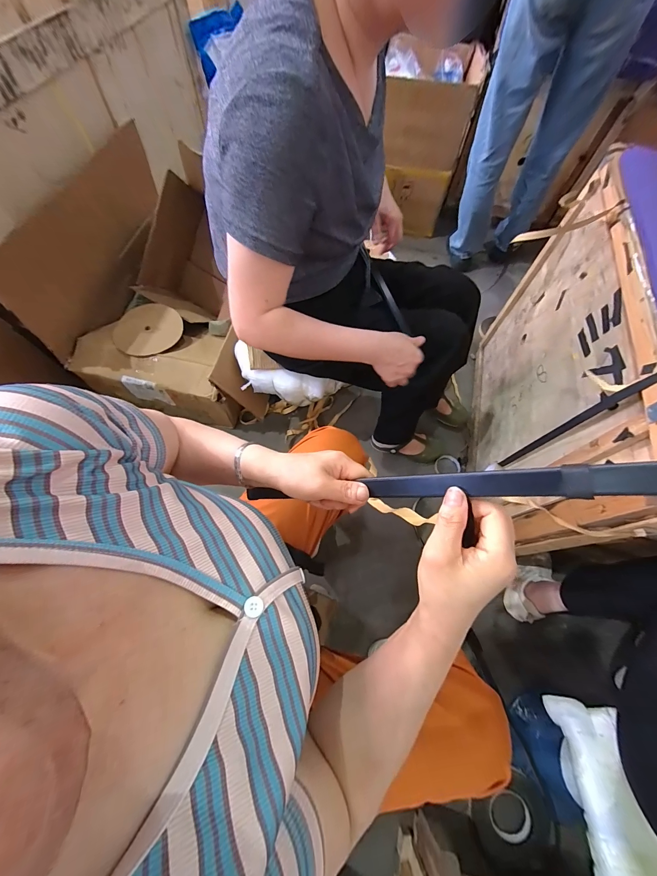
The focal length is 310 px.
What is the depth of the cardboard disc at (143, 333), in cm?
90.0
